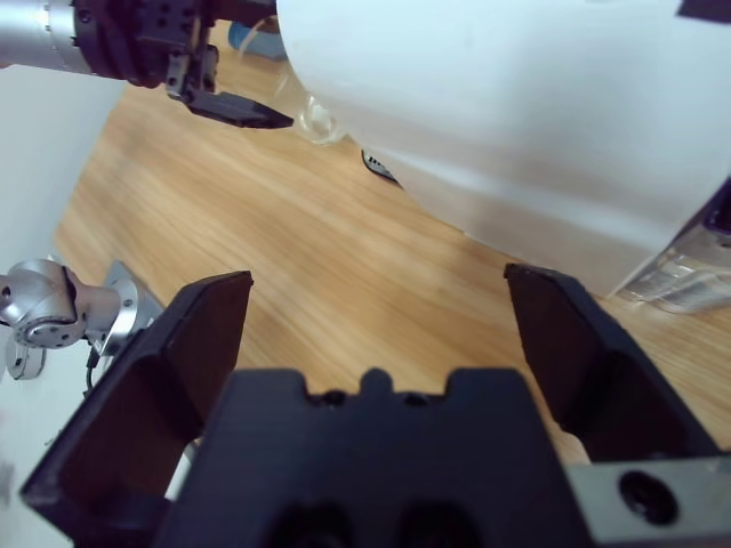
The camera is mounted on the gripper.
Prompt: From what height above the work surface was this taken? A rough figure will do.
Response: 12 in

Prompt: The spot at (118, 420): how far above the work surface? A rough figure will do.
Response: 11 in

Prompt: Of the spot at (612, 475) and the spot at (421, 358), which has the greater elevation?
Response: the spot at (612, 475)

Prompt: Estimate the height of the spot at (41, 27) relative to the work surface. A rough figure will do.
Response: 9 in

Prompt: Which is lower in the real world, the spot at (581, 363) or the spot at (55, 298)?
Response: the spot at (55, 298)

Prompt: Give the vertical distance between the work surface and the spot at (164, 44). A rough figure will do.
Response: 7 in

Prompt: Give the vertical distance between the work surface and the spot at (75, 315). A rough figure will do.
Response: 4 in

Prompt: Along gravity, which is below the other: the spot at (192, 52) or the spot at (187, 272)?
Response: the spot at (187, 272)

